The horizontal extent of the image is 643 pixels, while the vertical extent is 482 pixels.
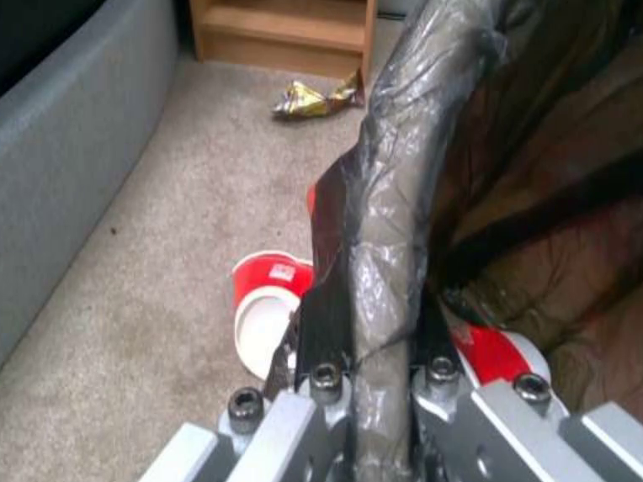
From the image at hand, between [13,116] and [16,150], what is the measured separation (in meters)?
0.029

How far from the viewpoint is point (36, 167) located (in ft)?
1.627

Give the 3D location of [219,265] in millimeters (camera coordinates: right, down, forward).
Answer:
(-150, 27, 609)

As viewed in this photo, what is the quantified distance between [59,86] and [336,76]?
22.18 inches

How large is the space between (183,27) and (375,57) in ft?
1.531

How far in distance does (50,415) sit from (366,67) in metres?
0.733

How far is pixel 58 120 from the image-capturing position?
524 millimetres

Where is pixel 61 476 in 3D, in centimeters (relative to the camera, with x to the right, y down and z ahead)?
(-27.1, 18.5, 42.3)

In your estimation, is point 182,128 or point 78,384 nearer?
point 78,384

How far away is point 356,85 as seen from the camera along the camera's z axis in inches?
34.89

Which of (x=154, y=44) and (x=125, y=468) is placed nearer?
(x=125, y=468)

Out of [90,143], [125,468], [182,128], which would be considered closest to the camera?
[125,468]

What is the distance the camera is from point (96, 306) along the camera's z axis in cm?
55.4

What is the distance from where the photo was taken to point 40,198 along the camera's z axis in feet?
1.671

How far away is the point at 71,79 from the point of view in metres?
0.539

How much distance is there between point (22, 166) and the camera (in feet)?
1.556

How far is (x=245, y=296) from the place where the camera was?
0.481m

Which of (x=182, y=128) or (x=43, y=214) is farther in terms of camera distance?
(x=182, y=128)

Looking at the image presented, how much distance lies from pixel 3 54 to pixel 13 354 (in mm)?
264

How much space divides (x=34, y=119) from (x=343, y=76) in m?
0.611

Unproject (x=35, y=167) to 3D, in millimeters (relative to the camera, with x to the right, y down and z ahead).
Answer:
(-341, -65, 494)

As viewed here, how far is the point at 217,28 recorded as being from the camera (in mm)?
930

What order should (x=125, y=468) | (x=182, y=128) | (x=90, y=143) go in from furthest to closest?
(x=182, y=128), (x=90, y=143), (x=125, y=468)
